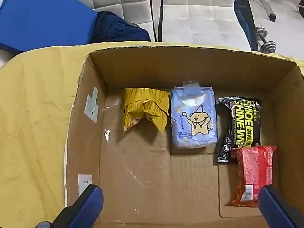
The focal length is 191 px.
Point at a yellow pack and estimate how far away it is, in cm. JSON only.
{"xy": [144, 112], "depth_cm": 26.5}
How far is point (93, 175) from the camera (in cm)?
25.9
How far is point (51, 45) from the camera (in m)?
0.470
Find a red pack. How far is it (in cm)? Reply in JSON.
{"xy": [254, 173], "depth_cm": 26.8}
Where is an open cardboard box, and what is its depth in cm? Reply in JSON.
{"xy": [91, 136], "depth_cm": 26.1}
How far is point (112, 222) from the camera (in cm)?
26.2
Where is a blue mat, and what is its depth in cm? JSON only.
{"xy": [39, 11], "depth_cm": 38.3}
